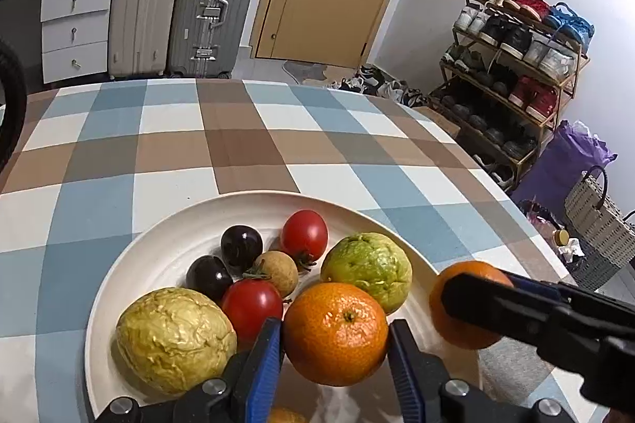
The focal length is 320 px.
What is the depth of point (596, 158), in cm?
105.3
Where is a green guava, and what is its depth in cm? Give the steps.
Location: (367, 263)
Endpoints: (332, 247), (409, 287)
Size in the image = √((409 - 332)² + (287 - 247)²) = 87 px
Real size ≈ 5.2 cm
Depth = focal length · real size / size in the image = 320 · 5.2 / 87 = 19.1 cm
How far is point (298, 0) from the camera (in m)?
1.833
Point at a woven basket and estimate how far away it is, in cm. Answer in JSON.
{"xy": [603, 224], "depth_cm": 84.6}
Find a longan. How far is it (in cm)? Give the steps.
Location: (279, 271)
Endpoints: (261, 254), (296, 287)
Size in the image = √((296 - 261)² + (287 - 254)²) = 48 px
Real size ≈ 2.9 cm
Depth = focal length · real size / size in the image = 320 · 2.9 / 48 = 19.3 cm
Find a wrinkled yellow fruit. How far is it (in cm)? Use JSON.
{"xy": [173, 338], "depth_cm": 11.3}
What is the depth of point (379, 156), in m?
0.389
